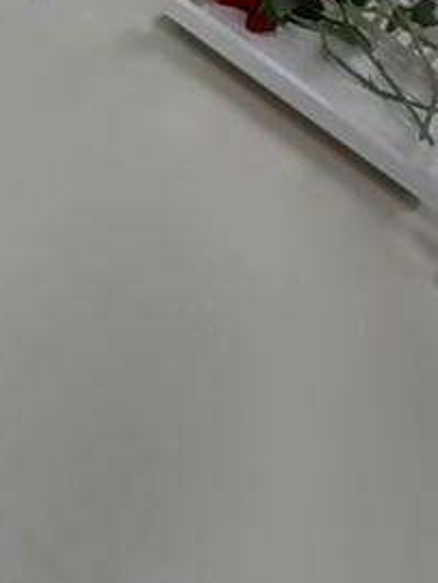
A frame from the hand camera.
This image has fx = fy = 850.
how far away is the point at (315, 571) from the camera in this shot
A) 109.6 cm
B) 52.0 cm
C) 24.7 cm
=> B)
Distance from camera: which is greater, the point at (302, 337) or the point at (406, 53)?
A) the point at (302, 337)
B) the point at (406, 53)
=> B)
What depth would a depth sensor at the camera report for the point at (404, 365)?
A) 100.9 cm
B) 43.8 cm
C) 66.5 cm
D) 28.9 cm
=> C)
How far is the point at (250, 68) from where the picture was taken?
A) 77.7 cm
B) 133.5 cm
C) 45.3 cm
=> A)
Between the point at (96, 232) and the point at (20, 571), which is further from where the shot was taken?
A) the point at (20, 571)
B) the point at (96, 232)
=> B)
